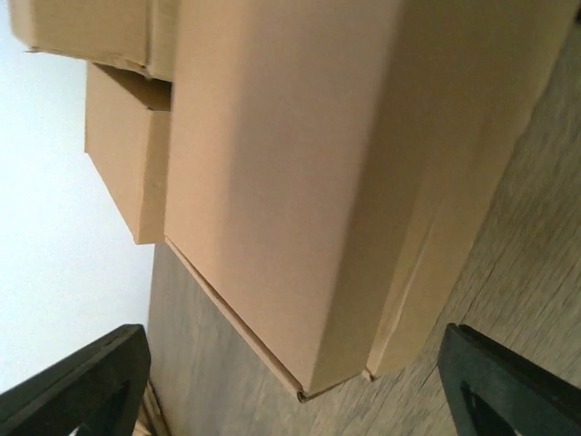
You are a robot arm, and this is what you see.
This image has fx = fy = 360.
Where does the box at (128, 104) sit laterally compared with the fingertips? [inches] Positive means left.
4.2
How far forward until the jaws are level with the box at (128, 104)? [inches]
6.5
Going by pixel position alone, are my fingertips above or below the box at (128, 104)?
below
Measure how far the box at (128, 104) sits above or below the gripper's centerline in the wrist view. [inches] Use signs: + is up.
1.6
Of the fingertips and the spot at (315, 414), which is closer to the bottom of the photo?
the spot at (315, 414)
